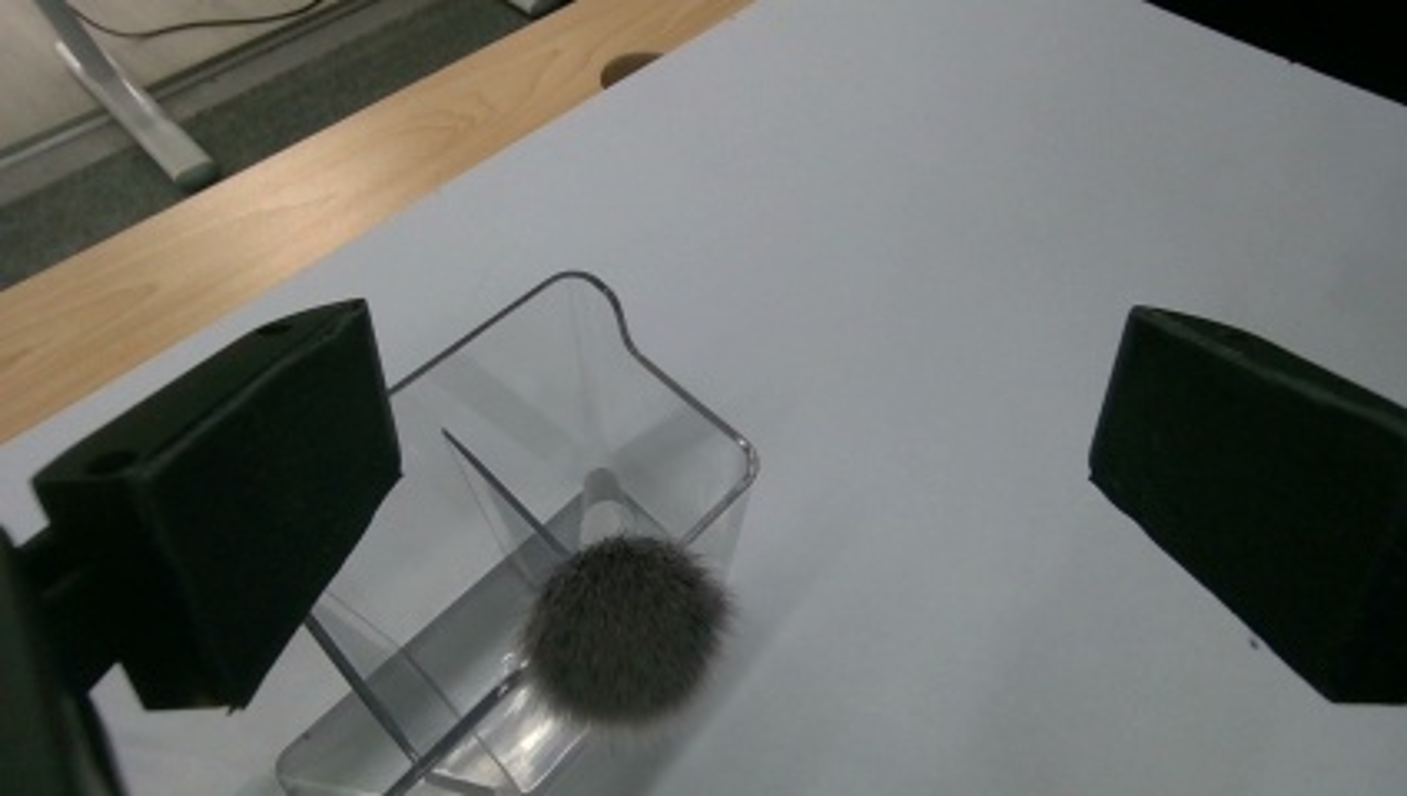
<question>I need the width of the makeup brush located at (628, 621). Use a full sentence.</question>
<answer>The makeup brush located at (628, 621) has a width of 2.4 cm.</answer>
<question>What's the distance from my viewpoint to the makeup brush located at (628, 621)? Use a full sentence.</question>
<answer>Along the camera's viewing axis, the makeup brush located at (628, 621) is 9.3 cm out.</answer>
